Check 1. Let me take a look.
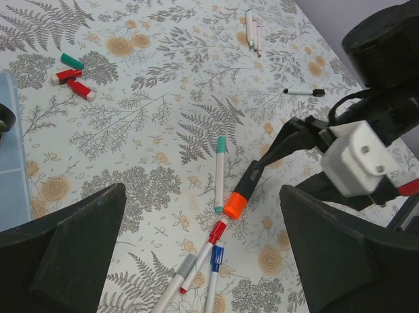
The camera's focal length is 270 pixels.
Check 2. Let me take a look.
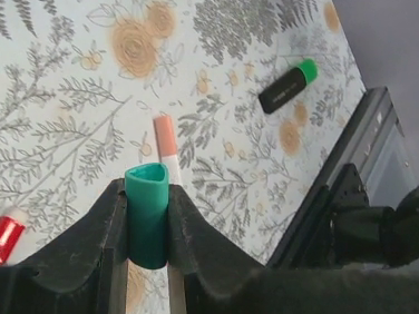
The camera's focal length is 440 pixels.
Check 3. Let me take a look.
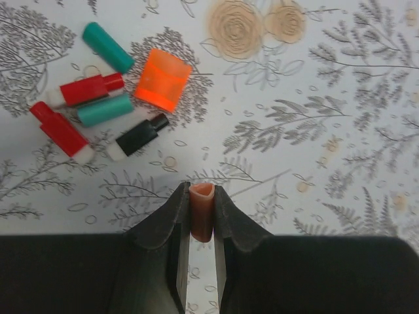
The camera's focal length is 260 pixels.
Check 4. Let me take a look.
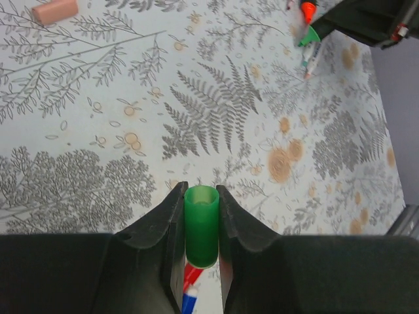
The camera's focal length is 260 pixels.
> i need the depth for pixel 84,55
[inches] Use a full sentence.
Pixel 84,55 appears at a camera distance of 8.1 inches.
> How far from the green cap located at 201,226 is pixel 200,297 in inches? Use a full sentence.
The distance of pixel 200,297 from the green cap located at 201,226 is about 7.0 inches.
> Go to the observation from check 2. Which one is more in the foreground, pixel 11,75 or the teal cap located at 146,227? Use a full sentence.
In the comparison between pixel 11,75 and the teal cap located at 146,227, the closer to the camera is the teal cap located at 146,227.
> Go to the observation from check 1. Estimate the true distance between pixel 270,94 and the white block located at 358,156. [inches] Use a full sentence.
The actual distance between pixel 270,94 and the white block located at 358,156 is close to 13.4 inches.
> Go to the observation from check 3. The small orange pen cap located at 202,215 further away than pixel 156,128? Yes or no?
No.
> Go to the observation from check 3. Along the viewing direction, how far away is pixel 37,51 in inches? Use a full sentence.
Measured from the camera, pixel 37,51 is 5.7 inches away.
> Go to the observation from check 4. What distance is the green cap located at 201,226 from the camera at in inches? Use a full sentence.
The depth of the green cap located at 201,226 is 4.3 inches.
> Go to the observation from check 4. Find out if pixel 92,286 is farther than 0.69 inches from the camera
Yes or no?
Yes.
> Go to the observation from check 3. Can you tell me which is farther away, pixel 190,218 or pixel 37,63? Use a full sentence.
Measured from the camera, the farther of pixel 190,218 and pixel 37,63 is pixel 37,63.
